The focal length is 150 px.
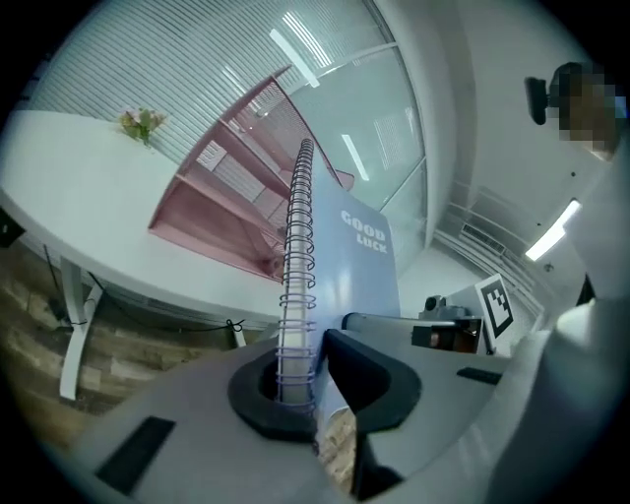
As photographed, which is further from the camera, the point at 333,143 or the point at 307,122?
the point at 333,143

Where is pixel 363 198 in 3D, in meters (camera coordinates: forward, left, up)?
(1.063, -0.350, 0.425)

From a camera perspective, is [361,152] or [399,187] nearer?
[361,152]

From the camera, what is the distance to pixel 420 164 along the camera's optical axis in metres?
1.239

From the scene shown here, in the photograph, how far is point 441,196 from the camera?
191.9 cm

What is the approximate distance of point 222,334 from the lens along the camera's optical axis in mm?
866

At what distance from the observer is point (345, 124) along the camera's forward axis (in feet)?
2.202

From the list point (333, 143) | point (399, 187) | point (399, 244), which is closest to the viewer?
point (333, 143)

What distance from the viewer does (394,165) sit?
105.3 centimetres

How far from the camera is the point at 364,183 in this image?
3.239ft

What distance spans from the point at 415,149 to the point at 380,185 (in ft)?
2.034

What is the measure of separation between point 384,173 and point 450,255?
278.5cm

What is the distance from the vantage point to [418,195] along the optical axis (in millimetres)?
1569

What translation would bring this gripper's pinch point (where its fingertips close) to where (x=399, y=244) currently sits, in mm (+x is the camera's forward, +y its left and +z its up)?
(1808, -1127, 187)

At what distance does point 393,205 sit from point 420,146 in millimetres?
688

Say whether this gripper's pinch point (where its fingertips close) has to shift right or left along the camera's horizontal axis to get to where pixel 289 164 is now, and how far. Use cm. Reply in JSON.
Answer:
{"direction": "left", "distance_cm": 9.9}

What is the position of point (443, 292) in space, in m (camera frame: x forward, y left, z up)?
(2.308, -2.416, -0.745)

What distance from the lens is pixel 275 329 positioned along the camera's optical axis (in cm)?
76.4

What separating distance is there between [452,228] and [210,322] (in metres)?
4.131

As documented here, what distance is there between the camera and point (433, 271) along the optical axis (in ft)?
8.463

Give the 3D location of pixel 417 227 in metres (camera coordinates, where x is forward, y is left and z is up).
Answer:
(2.043, -1.559, 0.410)

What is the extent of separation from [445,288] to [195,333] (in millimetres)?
3618

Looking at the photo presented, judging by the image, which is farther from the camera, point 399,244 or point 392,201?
point 399,244

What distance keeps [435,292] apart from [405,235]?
60.58 inches

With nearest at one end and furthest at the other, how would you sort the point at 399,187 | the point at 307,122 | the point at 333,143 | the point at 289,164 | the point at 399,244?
the point at 289,164
the point at 307,122
the point at 333,143
the point at 399,187
the point at 399,244

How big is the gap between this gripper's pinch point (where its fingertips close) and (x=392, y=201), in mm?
1481
